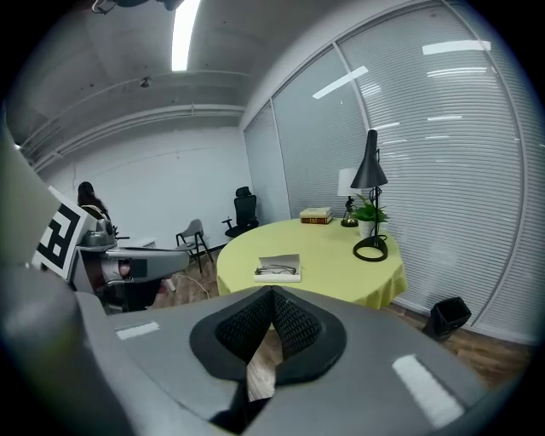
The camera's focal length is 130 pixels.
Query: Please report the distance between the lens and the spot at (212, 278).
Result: I'd say 1.62 m.
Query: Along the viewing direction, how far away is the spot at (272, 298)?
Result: Close to 0.10 m.
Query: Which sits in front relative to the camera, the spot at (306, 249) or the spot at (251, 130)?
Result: The spot at (306, 249) is in front.
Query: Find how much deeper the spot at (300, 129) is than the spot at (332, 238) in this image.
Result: Estimated 0.57 m.
